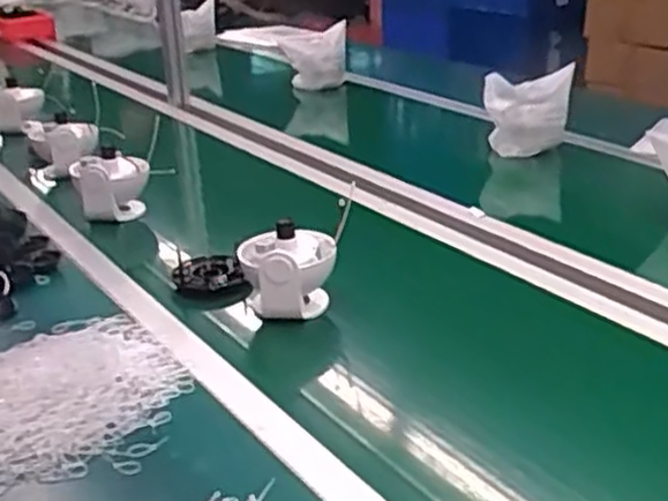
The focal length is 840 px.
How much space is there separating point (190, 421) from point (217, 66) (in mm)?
1762

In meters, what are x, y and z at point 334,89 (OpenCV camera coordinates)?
(0.000, -0.383, 2.000)

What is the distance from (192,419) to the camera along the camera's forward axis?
0.824 meters

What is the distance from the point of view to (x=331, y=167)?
148.6 centimetres

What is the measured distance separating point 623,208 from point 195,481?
43.26 inches

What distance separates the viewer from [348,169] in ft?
4.877

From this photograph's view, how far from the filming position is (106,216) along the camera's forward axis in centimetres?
129.4

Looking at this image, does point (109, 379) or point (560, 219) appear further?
point (560, 219)

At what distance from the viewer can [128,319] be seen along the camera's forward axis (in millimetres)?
998

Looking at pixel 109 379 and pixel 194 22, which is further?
pixel 194 22

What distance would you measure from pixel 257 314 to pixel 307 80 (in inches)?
43.07

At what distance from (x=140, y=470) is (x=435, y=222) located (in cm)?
63.5

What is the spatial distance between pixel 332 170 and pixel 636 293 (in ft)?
2.022

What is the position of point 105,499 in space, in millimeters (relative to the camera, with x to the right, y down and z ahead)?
(-194, 211, 725)

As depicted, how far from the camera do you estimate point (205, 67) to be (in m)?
2.447

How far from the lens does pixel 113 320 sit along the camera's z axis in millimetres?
987

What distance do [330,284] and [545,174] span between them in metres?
0.683

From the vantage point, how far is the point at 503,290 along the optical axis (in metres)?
1.018

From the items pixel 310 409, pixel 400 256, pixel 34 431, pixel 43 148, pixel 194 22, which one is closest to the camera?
pixel 34 431

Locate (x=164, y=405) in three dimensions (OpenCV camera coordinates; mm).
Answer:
(-167, 153, 839)

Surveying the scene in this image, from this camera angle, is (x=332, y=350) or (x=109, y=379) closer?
(x=109, y=379)

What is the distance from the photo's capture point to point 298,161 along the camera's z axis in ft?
5.058

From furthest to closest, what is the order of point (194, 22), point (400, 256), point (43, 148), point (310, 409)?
point (194, 22)
point (43, 148)
point (400, 256)
point (310, 409)
